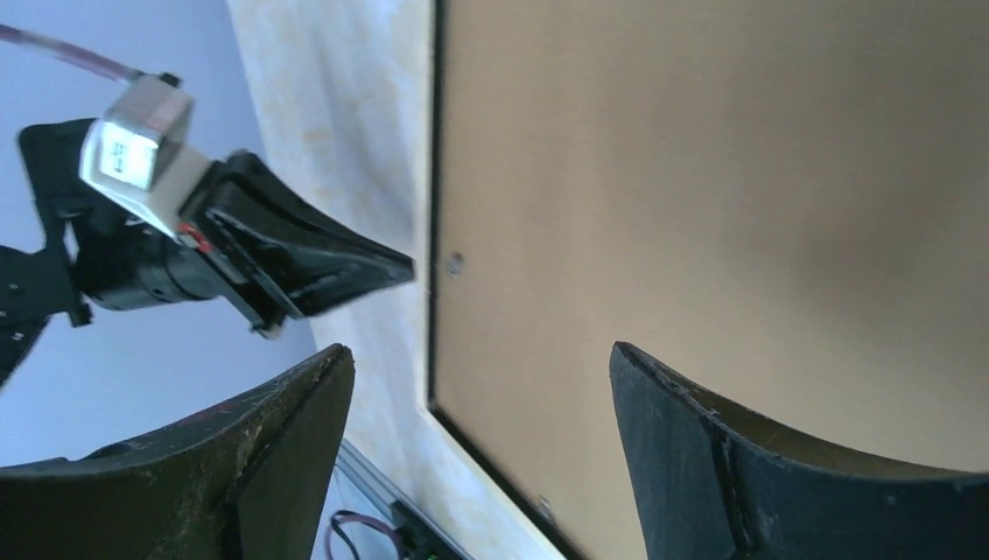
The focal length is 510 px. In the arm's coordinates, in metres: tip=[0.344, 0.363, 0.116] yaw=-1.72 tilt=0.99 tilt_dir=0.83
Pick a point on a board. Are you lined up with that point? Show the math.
Board: pixel (723, 175)
Where the gripper would land, going straight down: (659, 282)
Offset right in the picture ≈ 0.018 m
Offset up in the picture ≈ 0.045 m
Picture right, in the arm's axes = (cos(yaw), sin(yaw)) = (cos(-1.72), sin(-1.72)) = (-0.149, -0.989)
Picture up, in the arm's axes = (-sin(yaw), cos(yaw)) = (0.989, -0.149)
Move = offset right * picture right + offset up * picture up = 0.018 * (-0.149, -0.989) + 0.045 * (0.989, -0.149) = (0.042, -0.025) m
New position = tip + move = (0.344, 0.363) + (0.042, -0.025) = (0.386, 0.338) m
Distance to move = sqrt(0.042^2 + (-0.025)^2) = 0.049 m
Lined up (within 0.02 m)? 0.049 >= 0.02, so no
